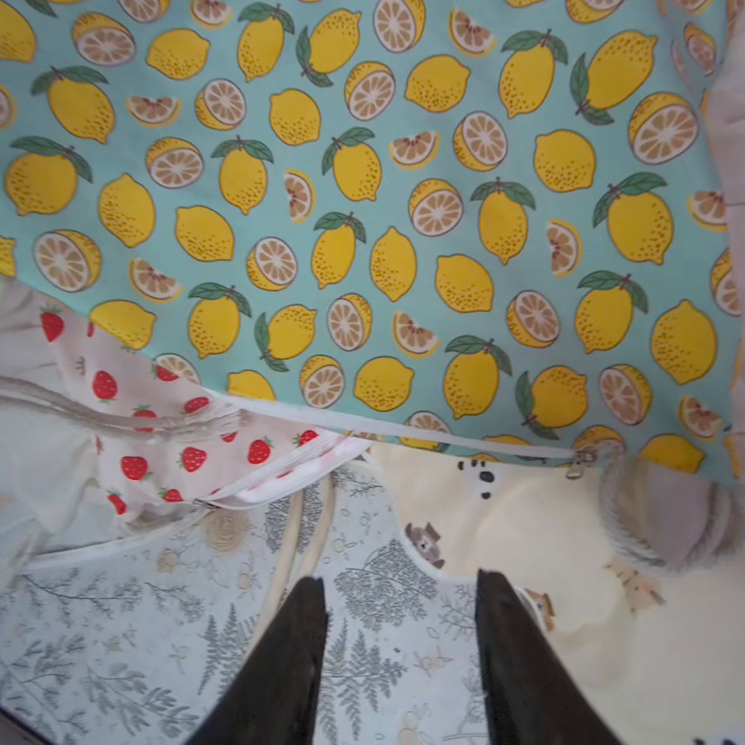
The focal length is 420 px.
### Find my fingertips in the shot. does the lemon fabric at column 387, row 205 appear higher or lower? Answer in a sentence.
The lemon fabric at column 387, row 205 is higher in the shot.

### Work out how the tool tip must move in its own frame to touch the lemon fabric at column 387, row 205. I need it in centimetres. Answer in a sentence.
Move the gripper 0.6cm to the left, 6.8cm up and 11.3cm forward.

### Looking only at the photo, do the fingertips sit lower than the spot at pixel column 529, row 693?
No.

